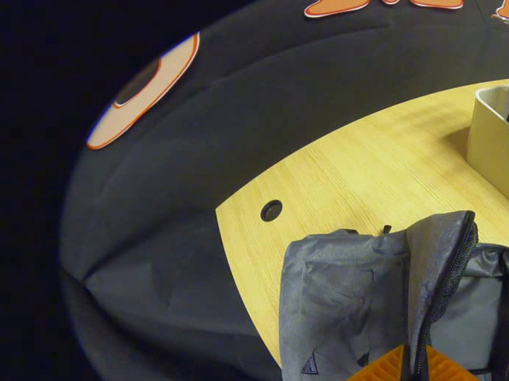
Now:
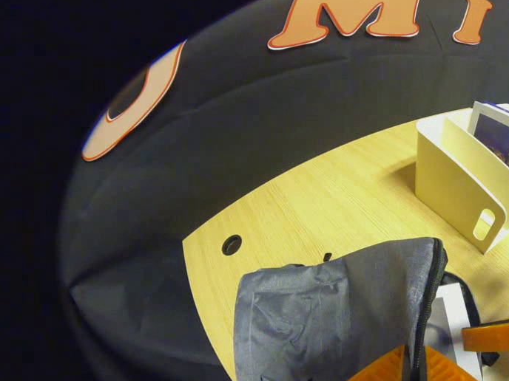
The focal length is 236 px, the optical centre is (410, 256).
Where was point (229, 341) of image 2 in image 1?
[271, 312]
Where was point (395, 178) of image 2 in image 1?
[445, 143]
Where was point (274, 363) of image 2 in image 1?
[328, 338]
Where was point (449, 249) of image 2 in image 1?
[502, 221]
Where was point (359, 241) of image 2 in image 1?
[411, 206]
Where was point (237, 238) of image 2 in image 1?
[276, 203]
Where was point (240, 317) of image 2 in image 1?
[288, 287]
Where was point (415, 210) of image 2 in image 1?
[468, 177]
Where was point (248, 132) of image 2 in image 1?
[287, 95]
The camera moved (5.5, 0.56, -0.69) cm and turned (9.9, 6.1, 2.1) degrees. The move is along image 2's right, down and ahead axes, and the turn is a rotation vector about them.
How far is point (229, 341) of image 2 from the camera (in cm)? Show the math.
Same point in image 1: (271, 312)
Lens distortion: too large to triangulate
Estimated depth: about 31.1 cm
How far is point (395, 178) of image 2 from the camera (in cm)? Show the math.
Same point in image 1: (445, 143)
Lens distortion: too large to triangulate
Estimated depth: about 54.9 cm
